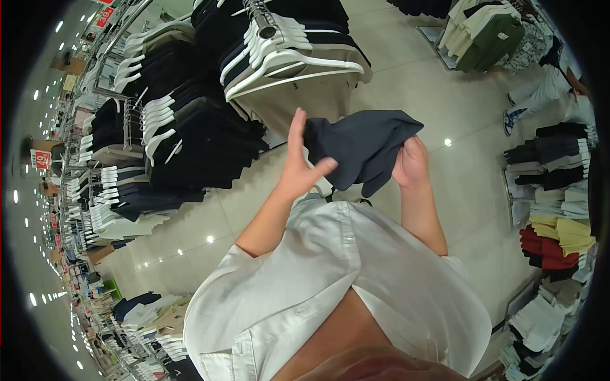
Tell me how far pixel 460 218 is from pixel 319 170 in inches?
50.59

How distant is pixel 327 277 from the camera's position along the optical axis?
9.44 inches

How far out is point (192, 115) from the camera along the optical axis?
57.5cm

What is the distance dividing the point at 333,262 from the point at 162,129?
716 mm

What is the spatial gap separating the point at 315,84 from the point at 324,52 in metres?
0.155

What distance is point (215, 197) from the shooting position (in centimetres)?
165.9

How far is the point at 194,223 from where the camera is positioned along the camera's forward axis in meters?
1.925

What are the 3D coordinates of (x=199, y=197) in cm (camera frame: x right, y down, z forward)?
(-75.4, 3.8, 123.4)

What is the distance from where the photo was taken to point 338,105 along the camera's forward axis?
822 millimetres

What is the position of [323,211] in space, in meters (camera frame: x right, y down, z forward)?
(0.042, 0.045, 0.475)

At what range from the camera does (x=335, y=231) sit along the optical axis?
382mm

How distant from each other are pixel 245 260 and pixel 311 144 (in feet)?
0.926

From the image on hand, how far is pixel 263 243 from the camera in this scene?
14.59 inches

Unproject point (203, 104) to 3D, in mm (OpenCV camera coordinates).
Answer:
(-380, -324, 595)

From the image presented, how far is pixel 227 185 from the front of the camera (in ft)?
3.889

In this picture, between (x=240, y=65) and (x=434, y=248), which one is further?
(x=240, y=65)

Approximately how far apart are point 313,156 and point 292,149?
0.354 ft

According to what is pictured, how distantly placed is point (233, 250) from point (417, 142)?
403mm

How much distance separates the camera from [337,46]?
45.0 centimetres
